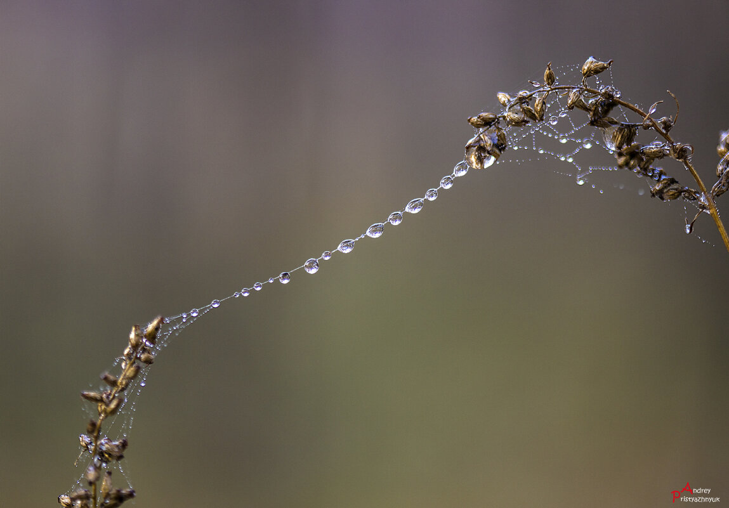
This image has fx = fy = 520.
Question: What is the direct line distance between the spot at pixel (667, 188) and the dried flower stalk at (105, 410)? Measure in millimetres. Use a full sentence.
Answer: The vector from the spot at pixel (667, 188) to the dried flower stalk at (105, 410) has a length of 72mm.

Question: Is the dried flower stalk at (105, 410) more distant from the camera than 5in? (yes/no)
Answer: no

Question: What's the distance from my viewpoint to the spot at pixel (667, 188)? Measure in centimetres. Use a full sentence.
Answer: The estimated depth of the spot at pixel (667, 188) from the camera is 6.5cm.

